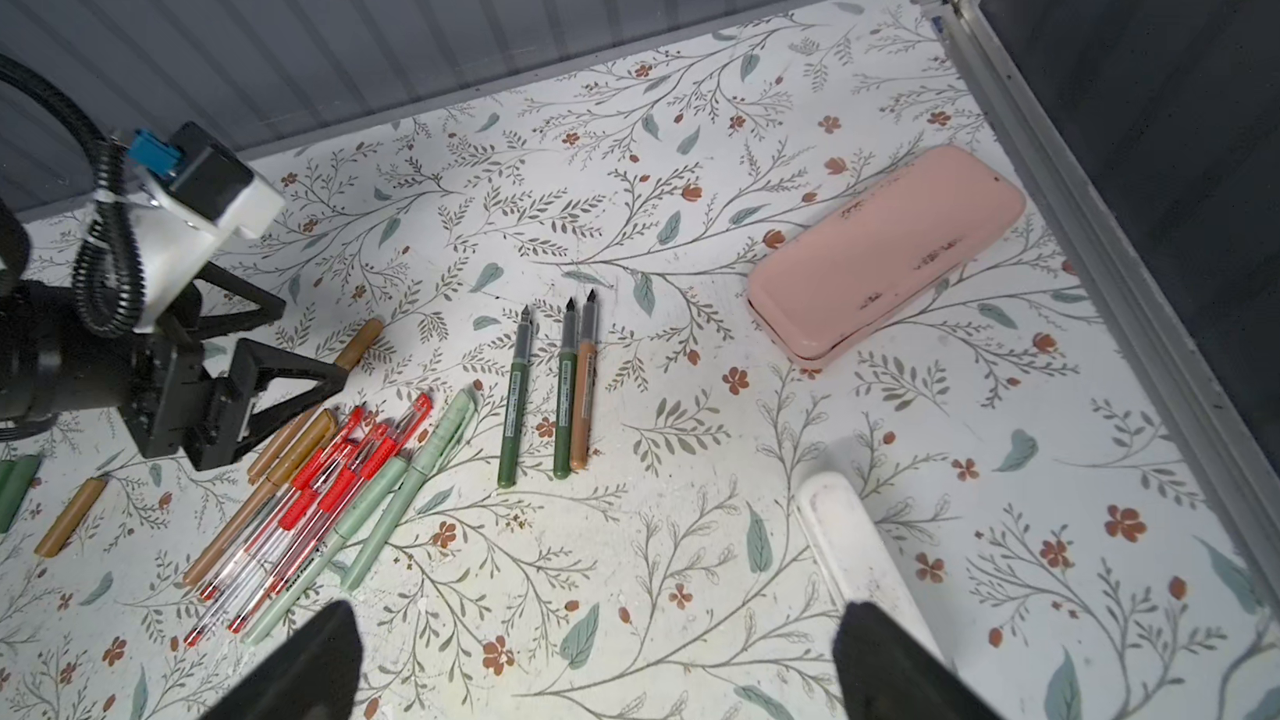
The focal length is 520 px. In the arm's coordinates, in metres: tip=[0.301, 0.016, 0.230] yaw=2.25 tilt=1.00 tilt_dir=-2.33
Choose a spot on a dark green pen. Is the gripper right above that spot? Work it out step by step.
Dark green pen: pixel (523, 329)
Going straight down, the gripper lands at: (695, 653)
Error right in the image ≈ -0.109 m
Error up in the image ≈ 0.193 m
Image right, in the arm's axes = (cos(yaw), sin(yaw)) = (cos(2.25), sin(2.25)) = (-0.628, 0.778)
Image up, in the arm's axes = (-sin(yaw), cos(yaw)) = (-0.778, -0.628)
Move = error right · image right + error up · image up = -0.109 · (-0.628, 0.778) + 0.193 · (-0.778, -0.628) = (-0.082, -0.206) m
Target = tip + move = (0.301, 0.016) + (-0.082, -0.206) = (0.219, -0.190) m
Length of the move = √((-0.082)² + (-0.206)²) = 0.222 m
Lined up (within 0.02 m)? 0.222 ≥ 0.02, so no
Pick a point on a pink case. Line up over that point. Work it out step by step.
Pink case: pixel (939, 208)
Going straight down, the gripper lands at: (695, 653)
Error right in the image ≈ 0.169 m
Error up in the image ≈ 0.221 m
Image right, in the arm's axes = (cos(yaw), sin(yaw)) = (cos(2.25), sin(2.25)) = (-0.628, 0.778)
Image up, in the arm's axes = (-sin(yaw), cos(yaw)) = (-0.778, -0.628)
Move = error right · image right + error up · image up = 0.169 · (-0.628, 0.778) + 0.221 · (-0.778, -0.628) = (-0.278, -0.007) m
Target = tip + move = (0.301, 0.016) + (-0.278, -0.007) = (0.023, 0.009) m
Length of the move = √((-0.278)² + (-0.007)²) = 0.278 m
Already lined up (within 0.02 m)? 0.278 ≥ 0.02, so no
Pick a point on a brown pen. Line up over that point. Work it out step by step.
Brown pen: pixel (314, 436)
Going straight down, the gripper lands at: (695, 653)
Error right in the image ≈ -0.264 m
Error up in the image ≈ 0.128 m
Image right, in the arm's axes = (cos(yaw), sin(yaw)) = (cos(2.25), sin(2.25)) = (-0.628, 0.778)
Image up, in the arm's axes = (-sin(yaw), cos(yaw)) = (-0.778, -0.628)
Move = error right · image right + error up · image up = -0.264 · (-0.628, 0.778) + 0.128 · (-0.778, -0.628) = (0.066, -0.286) m
Target = tip + move = (0.301, 0.016) + (0.066, -0.286) = (0.367, -0.270) m
Length of the move = √(0.066² + (-0.286)²) = 0.294 m
Already lined up (within 0.02 m)? 0.294 ≥ 0.02, so no
